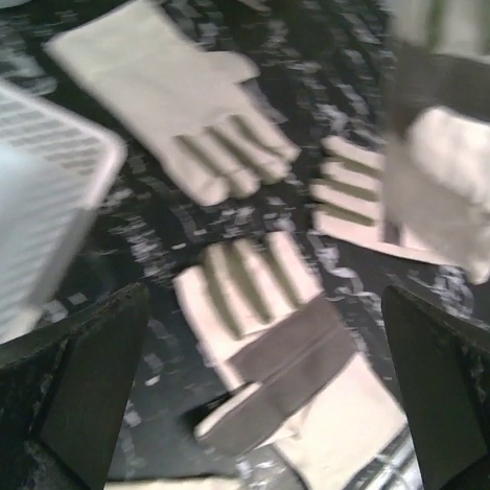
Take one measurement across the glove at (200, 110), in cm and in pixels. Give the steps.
Physical size: about 25.9 cm
Edges: (108, 15), (271, 182)
Apparent size = sqrt((271 - 108)^2 + (182 - 15)^2) = 233 px
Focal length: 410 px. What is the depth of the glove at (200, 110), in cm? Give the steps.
Distance = focal length * physical size / apparent size = 410 * 25.9 / 233 = 45.6 cm
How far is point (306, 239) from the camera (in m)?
0.462
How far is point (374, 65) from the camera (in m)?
0.618
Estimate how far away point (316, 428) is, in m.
0.382
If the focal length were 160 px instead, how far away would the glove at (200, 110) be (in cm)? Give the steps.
Distance = focal length * physical size / apparent size = 160 * 25.9 / 233 = 17.8 cm
